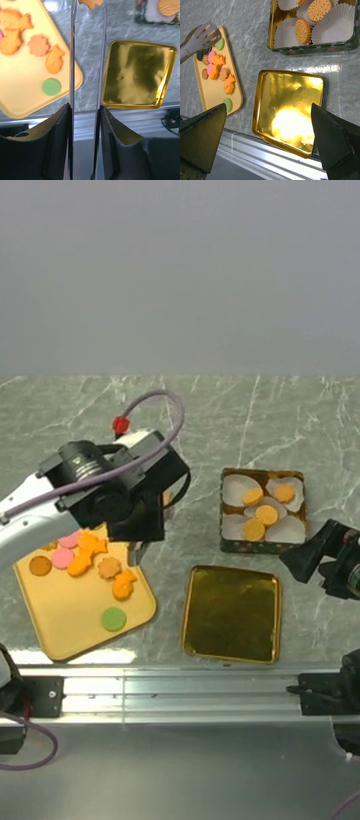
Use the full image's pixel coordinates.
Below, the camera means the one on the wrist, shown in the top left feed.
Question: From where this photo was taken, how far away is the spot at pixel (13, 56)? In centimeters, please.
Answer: 32.9cm

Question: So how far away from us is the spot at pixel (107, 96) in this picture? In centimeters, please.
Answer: 39.7cm

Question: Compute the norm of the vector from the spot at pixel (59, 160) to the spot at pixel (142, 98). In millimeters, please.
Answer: 360mm

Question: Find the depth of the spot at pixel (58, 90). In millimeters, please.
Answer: 367mm

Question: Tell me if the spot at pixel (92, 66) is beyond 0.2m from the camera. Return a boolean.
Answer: true

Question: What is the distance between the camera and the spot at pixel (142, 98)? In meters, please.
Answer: 0.413m

